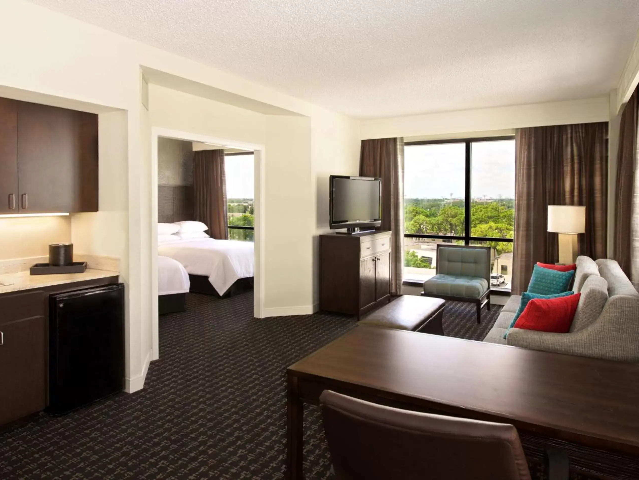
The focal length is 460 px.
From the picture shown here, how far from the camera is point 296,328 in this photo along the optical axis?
4.87 metres

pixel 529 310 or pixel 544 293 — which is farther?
pixel 544 293

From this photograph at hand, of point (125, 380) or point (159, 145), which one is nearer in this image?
point (125, 380)

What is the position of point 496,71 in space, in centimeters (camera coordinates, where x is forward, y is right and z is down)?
(409, 155, -148)

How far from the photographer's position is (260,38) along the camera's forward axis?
3.23 m

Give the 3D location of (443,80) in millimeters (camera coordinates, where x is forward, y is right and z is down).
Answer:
(4353, 1166, -1493)

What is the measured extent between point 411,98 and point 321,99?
38.5 inches

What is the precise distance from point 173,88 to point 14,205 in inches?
65.1

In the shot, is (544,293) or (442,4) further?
(544,293)

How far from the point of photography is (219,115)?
14.6ft

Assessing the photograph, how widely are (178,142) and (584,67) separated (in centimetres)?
627

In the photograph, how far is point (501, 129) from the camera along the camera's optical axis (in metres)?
5.77

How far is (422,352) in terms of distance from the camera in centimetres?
181

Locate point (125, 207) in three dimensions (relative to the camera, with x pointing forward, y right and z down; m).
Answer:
(3.21, -1.36, -0.23)

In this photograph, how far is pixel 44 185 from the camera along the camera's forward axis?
3.04 metres

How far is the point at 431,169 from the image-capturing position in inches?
254

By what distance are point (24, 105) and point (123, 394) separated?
203 centimetres

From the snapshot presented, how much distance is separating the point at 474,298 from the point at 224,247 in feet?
11.4

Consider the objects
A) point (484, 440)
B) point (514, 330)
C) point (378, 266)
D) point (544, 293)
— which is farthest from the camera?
point (378, 266)

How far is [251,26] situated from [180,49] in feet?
2.34

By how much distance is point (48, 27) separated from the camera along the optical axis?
8.89 feet

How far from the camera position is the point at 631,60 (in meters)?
3.61

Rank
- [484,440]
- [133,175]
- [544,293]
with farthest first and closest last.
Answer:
[544,293] → [133,175] → [484,440]
